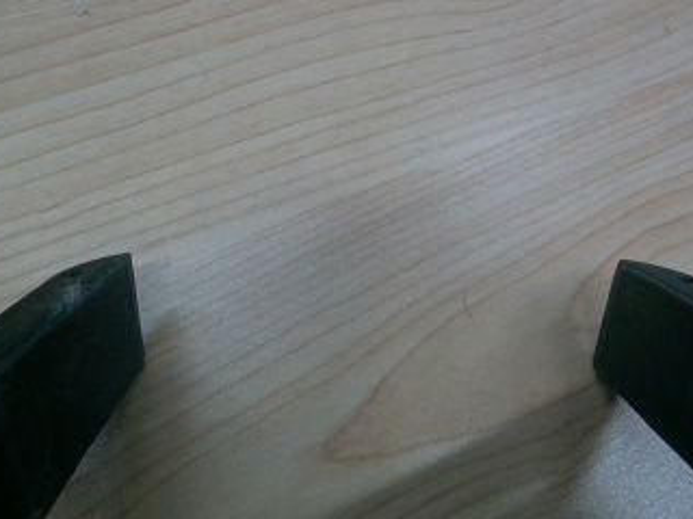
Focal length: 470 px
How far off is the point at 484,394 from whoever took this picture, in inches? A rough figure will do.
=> roughly 4 in
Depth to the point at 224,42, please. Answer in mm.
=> roughly 135 mm
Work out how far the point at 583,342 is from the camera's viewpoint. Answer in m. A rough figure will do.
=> roughly 0.10 m
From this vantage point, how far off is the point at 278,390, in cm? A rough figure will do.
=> roughly 9 cm
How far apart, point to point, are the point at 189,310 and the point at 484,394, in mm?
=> roughly 64 mm
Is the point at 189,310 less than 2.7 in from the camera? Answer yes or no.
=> no
